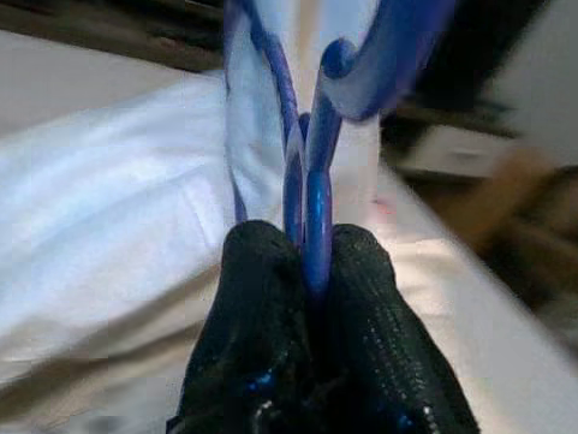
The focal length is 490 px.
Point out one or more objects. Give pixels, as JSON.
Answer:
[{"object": "blue hanger", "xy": [340, 72]}]

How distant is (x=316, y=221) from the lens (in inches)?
3.25

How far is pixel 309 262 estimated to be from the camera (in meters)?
0.08

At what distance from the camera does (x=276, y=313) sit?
0.214 feet

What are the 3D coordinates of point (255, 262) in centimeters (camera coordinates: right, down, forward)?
(-0.5, 0.7, 7.5)

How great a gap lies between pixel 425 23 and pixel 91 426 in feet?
0.65

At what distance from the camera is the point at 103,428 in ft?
0.63

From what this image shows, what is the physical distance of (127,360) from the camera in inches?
8.40

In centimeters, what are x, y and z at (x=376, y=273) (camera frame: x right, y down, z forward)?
(1.4, 0.9, 7.7)

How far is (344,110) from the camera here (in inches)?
2.53

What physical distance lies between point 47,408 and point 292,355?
0.597ft

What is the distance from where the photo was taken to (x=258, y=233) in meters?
0.08

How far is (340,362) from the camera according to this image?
0.07 metres

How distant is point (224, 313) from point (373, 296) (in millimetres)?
22
